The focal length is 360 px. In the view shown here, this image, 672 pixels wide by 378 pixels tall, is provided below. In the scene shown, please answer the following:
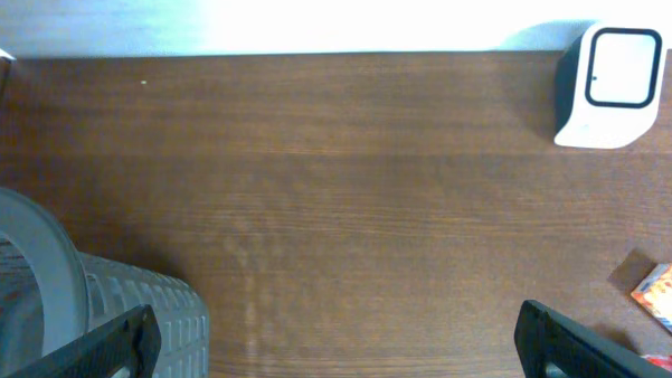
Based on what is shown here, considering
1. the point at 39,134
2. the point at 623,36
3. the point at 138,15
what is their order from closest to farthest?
the point at 623,36 → the point at 138,15 → the point at 39,134

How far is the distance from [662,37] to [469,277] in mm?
340

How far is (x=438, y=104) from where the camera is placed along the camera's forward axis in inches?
19.07

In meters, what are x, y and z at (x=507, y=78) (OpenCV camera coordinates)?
(0.232, -0.149, 0.488)

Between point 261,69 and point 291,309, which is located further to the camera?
point 261,69

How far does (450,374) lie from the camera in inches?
15.72

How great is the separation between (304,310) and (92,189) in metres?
0.324

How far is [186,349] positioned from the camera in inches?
13.74

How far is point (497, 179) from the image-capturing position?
1.488 feet

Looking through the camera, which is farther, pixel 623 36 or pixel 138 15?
pixel 138 15

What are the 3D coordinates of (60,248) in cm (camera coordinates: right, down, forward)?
(-13.0, 2.8, 17.1)

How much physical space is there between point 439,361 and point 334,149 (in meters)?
0.283

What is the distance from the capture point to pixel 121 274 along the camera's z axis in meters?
0.268

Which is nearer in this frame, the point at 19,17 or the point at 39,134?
the point at 19,17

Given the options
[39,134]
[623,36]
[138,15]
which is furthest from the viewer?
[39,134]

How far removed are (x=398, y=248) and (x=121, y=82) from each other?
1.482 feet

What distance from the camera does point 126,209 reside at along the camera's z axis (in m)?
0.471

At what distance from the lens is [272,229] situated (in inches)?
17.84

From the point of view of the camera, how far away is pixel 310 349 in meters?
0.414

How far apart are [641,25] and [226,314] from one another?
57.3 centimetres

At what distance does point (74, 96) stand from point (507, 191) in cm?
60.6

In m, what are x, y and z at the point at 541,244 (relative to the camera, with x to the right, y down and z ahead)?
(0.247, 0.067, 0.430)

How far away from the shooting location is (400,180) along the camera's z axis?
460 millimetres
